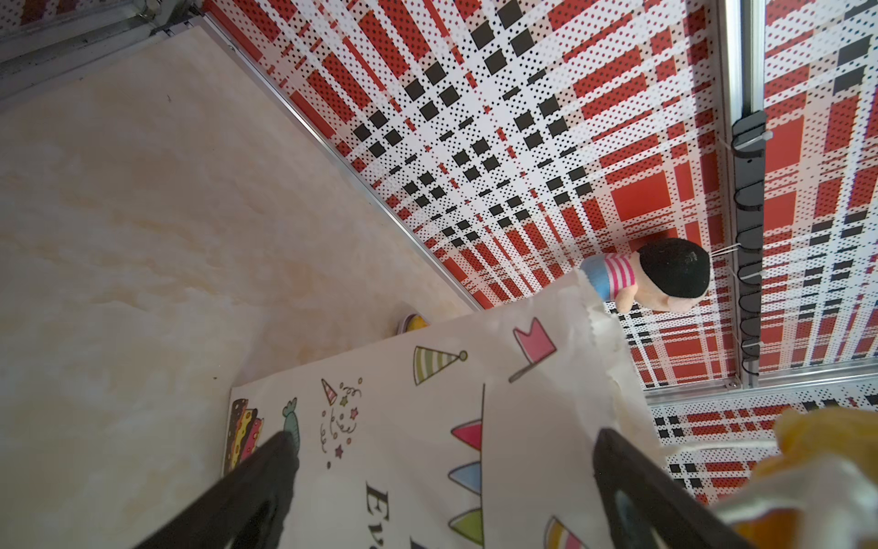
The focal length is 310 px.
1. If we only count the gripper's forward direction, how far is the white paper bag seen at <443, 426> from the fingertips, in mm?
Approximately 25 millimetres.
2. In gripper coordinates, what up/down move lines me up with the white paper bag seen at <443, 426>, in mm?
24 millimetres down.
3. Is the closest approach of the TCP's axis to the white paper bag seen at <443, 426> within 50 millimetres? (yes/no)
Yes.
